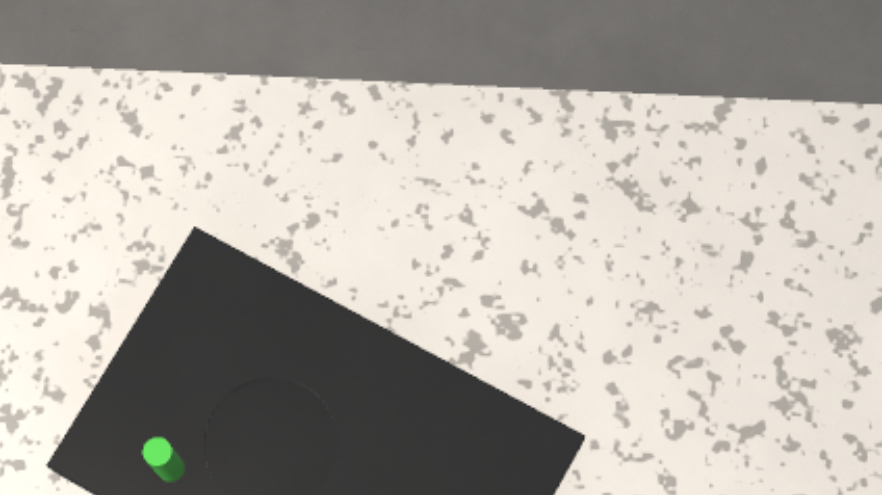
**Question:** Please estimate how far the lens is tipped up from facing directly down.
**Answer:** Approx. 18°.

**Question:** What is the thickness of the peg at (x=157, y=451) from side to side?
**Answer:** Approx. 1.1 centimetres.

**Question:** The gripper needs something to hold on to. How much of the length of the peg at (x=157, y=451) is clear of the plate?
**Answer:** Approx. 3.1 centimetres.

